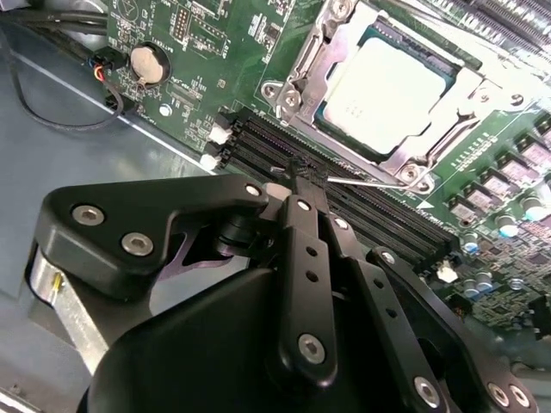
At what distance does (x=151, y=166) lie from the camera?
19.9cm

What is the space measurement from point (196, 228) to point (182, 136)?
13.2 centimetres

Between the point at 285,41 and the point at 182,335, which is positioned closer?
the point at 182,335

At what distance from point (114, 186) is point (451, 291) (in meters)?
0.211

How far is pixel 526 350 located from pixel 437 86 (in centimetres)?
17.3

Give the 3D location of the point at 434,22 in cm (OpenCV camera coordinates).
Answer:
(6.2, -7.1, 13.2)

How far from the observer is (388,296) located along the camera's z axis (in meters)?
0.089

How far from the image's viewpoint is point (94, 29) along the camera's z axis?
7.79 inches

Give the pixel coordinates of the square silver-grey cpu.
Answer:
(392, 87)

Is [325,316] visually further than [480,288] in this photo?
No

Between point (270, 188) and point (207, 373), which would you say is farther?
point (270, 188)

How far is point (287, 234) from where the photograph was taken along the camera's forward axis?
0.317 ft

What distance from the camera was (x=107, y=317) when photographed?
0.214 feet

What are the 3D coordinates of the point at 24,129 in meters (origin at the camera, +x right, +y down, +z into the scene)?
(-0.133, -0.040, 0.180)

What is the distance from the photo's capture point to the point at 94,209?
0.242ft

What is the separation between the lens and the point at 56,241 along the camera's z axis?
0.066 metres

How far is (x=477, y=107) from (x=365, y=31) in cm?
5.7

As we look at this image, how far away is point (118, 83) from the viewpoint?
0.206 m

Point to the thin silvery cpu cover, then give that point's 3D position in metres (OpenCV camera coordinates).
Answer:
[465,87], at (0.078, -0.048, 0.138)
